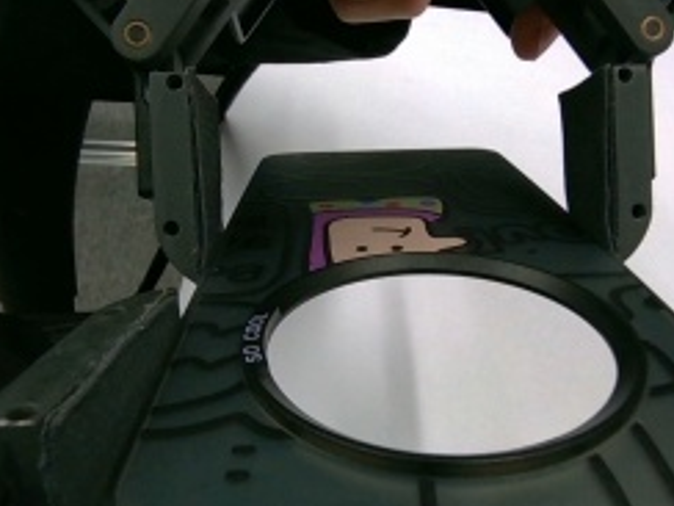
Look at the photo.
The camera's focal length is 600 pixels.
Which is at a greater distance from the camera, pixel (x=147, y=9) or pixel (x=89, y=427)?
a: pixel (x=147, y=9)
b: pixel (x=89, y=427)
Answer: a
depth from camera for pixel (x=647, y=391)
a: 1.2cm
b: 2.1cm
c: 7.1cm
d: 3.9cm
Answer: c
Which is the far one, pixel (x=4, y=330) or pixel (x=283, y=460)?
a: pixel (x=4, y=330)
b: pixel (x=283, y=460)
Answer: a
closer one? pixel (x=330, y=214) / pixel (x=357, y=499)
a: pixel (x=330, y=214)
b: pixel (x=357, y=499)
Answer: b
What's the as-the-crow-flies distance from pixel (x=357, y=499) to pixel (x=283, y=460)?
Answer: 0.9cm
